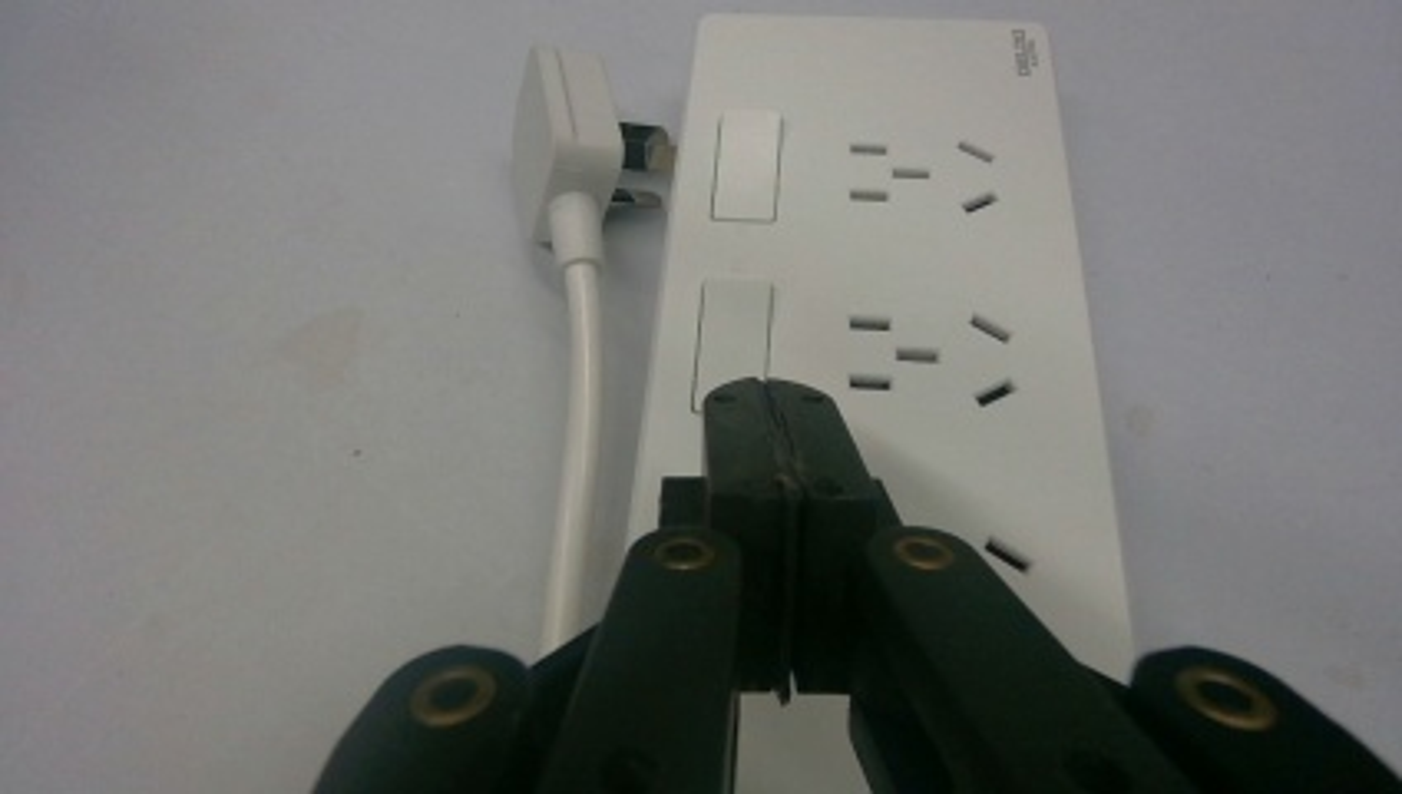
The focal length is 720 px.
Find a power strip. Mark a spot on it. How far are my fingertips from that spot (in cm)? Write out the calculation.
Where the fingertips would meet: pixel (756, 438), depth ~ 11.2 cm
Power strip: pixel (874, 272), depth ~ 14.5 cm
Ahead = object depth - fingertip depth = 14.5 - 11.2 = 3.3 cm
Right of the fingertips ~ 2.6 cm
Down from the fingertips ~ -3.1 cm
Distance = sqrt(ahead**2 + right**2 + down**2) = sqrt(3.3**2 + 2.6**2 + (-3.1)**2) = 5.2 cm
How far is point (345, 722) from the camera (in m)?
0.139
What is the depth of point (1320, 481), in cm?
14.9
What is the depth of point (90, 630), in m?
0.149
